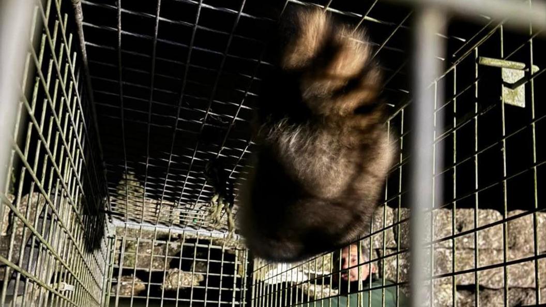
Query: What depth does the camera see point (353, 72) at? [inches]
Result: 53.9in
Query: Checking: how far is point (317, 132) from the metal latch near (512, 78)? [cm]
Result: 31.8cm
